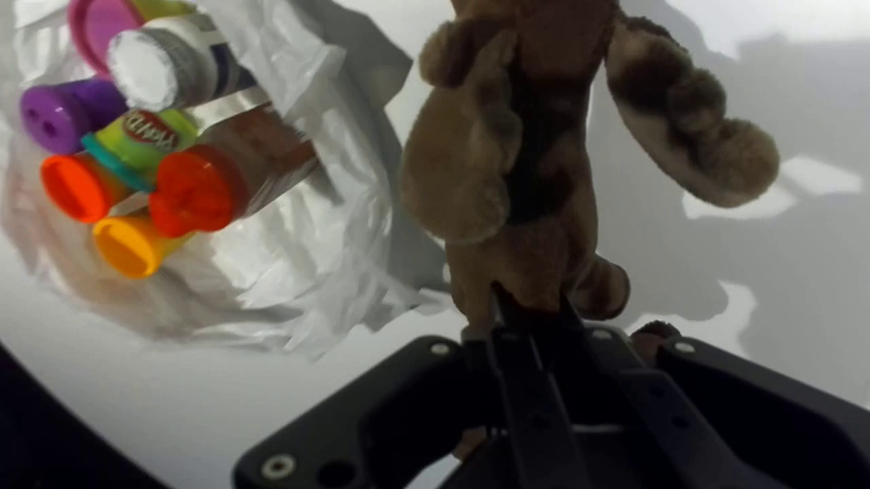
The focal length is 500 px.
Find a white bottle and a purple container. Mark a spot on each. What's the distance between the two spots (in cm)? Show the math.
White bottle: pixel (177, 68), depth ≈ 24.7 cm
Purple container: pixel (68, 109), depth ≈ 31.9 cm
Offset across the image ≈ 10.7 cm
Depth offset = 31.9 - 24.7 = 7.2 cm
Total distance = √(offset across the image² + depth offset²) = √(10.7² + 7.2²) = 12.9 cm
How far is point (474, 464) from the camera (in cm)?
8.8
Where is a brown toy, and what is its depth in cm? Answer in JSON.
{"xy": [512, 79], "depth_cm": 12.8}
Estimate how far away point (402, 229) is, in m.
0.359
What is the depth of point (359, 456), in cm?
8.9
